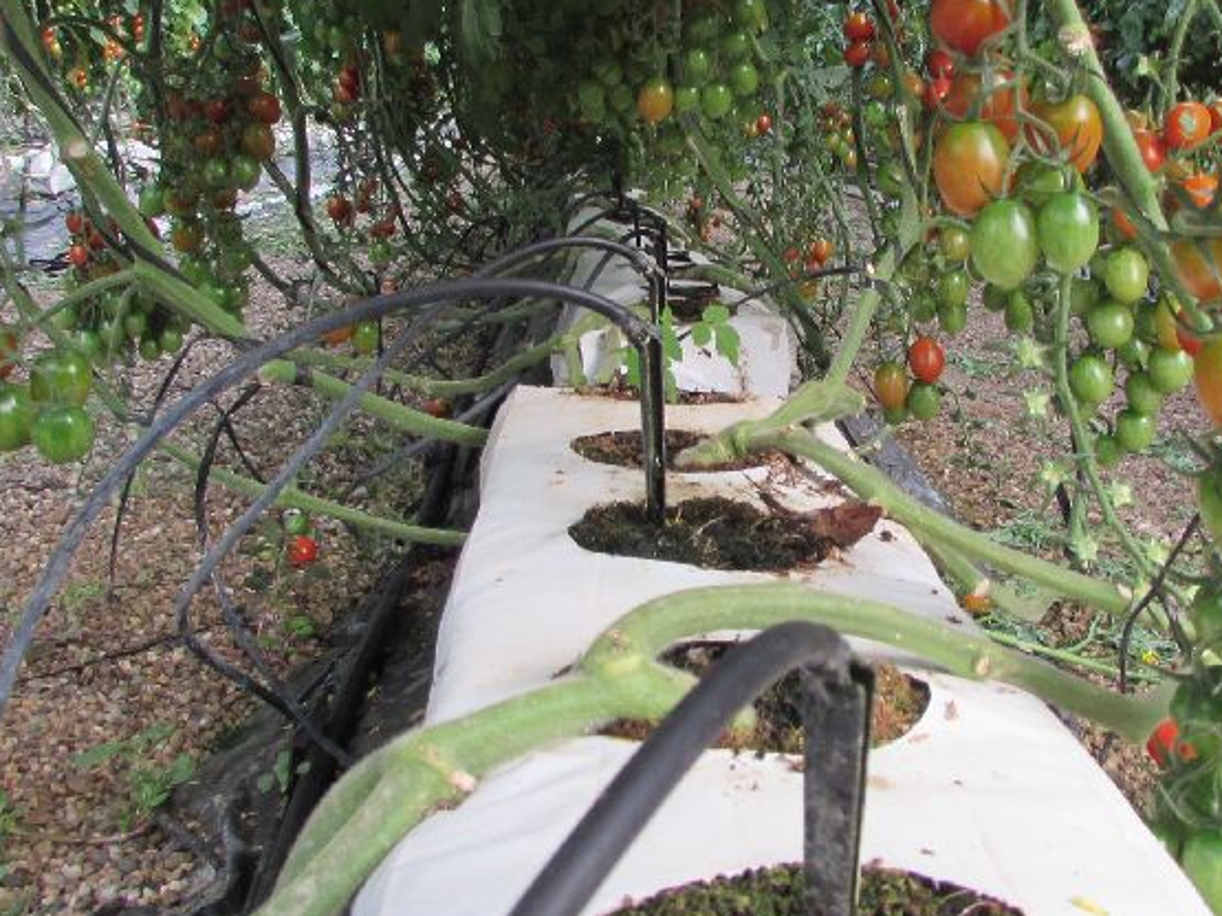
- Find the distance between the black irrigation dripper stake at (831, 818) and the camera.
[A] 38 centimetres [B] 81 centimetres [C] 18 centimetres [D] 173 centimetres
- [A] 38 centimetres
